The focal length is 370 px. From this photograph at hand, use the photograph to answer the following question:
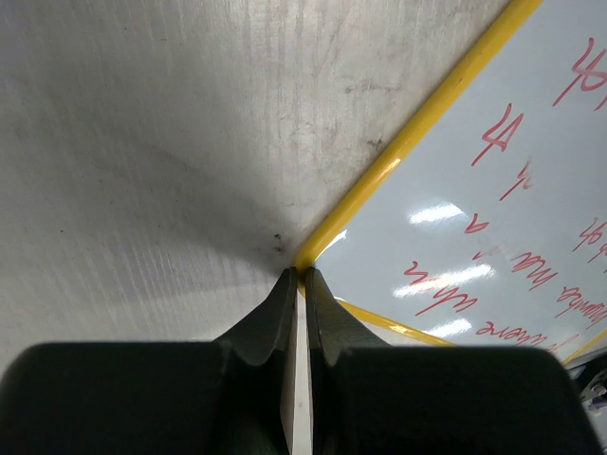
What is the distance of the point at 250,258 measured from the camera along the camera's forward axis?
0.140 meters

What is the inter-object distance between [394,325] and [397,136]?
0.350 ft

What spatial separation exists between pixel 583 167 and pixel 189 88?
16.4cm

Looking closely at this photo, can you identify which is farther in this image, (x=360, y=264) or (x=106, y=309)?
(x=360, y=264)

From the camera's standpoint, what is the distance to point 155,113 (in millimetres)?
101

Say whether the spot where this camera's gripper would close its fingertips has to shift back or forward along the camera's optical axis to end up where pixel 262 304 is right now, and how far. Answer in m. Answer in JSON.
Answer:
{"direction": "back", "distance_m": 0.046}

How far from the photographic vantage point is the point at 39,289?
124 mm

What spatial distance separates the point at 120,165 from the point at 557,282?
0.755ft

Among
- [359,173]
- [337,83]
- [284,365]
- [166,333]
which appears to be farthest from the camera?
[166,333]

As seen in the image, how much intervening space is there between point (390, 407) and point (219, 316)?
131 mm

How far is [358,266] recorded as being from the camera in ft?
0.517

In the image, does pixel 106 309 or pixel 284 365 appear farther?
pixel 106 309

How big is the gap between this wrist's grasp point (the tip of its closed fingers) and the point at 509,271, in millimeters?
118

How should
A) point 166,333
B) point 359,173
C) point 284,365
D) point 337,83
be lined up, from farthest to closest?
point 166,333 > point 359,173 > point 337,83 > point 284,365

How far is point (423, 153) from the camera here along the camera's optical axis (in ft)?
0.430

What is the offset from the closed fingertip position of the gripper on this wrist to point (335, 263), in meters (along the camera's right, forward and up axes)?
(0.016, 0.003, 0.004)

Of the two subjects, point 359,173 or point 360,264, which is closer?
point 359,173

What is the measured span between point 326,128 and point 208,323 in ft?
0.301

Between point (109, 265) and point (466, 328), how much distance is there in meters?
0.190

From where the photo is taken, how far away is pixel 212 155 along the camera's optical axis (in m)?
0.112

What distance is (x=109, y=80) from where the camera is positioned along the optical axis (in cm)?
9.3

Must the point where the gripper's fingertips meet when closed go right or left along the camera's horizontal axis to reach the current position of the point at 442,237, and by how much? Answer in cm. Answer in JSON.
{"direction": "right", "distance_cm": 6.3}

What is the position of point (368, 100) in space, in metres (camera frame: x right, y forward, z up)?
(0.021, 0.115, 0.041)

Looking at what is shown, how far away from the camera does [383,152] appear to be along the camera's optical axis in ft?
0.417

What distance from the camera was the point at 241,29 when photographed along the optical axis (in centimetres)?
9.5

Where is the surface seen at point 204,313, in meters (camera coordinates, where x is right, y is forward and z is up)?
(-0.039, 0.150, -0.033)

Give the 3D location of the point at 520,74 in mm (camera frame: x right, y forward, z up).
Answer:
(73, 122, 52)
